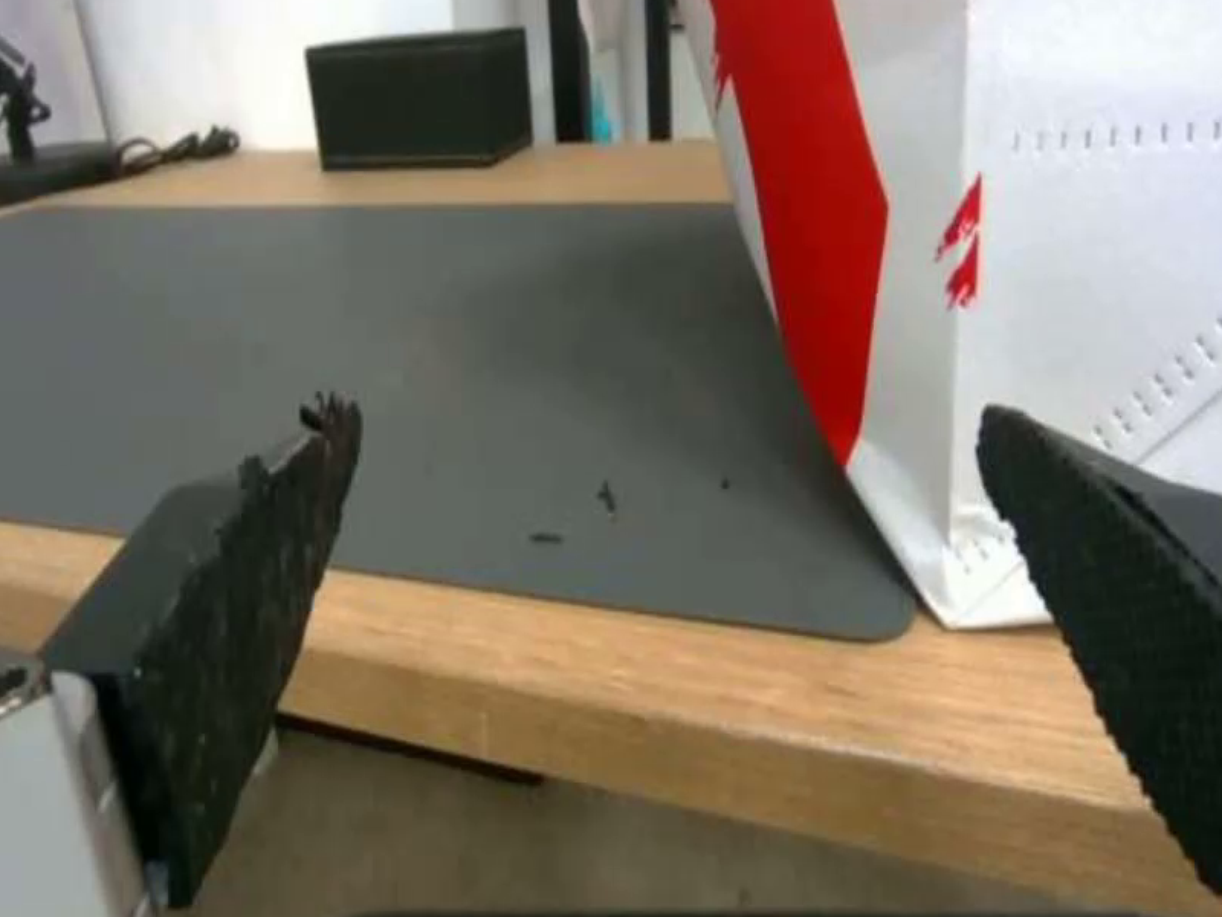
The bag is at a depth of 20.1 centimeters.
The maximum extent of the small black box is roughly 23.0 centimeters.
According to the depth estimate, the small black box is 75.4 centimeters from the camera.
